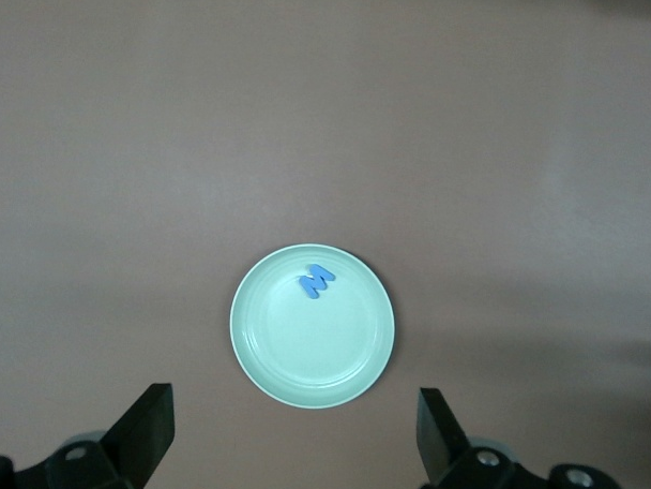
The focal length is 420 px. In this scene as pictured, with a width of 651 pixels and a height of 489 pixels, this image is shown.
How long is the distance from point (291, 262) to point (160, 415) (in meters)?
0.38

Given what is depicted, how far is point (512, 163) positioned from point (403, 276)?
18.5 centimetres

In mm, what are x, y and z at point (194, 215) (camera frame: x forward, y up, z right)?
(535, 38, -169)

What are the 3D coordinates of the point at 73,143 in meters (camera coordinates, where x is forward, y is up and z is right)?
(0.551, 0.136, -0.338)

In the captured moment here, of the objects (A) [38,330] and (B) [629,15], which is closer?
(B) [629,15]

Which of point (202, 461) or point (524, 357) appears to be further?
point (202, 461)

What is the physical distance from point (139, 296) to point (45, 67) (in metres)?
0.33

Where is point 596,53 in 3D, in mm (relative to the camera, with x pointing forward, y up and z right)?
(482, 221, 314)

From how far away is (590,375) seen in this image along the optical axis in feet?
1.60

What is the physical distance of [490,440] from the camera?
19.69 inches

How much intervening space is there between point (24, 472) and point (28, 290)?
0.57 m

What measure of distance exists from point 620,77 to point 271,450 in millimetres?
617

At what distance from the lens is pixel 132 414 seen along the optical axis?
0.12 meters

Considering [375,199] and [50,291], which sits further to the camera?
[50,291]

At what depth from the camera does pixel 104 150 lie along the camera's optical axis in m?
0.55

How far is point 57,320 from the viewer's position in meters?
0.56

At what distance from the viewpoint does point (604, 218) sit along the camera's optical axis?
0.48 m

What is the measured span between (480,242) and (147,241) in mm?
422

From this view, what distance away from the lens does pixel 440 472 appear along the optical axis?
0.387 feet

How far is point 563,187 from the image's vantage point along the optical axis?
48.7 cm

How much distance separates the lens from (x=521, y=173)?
49.2cm
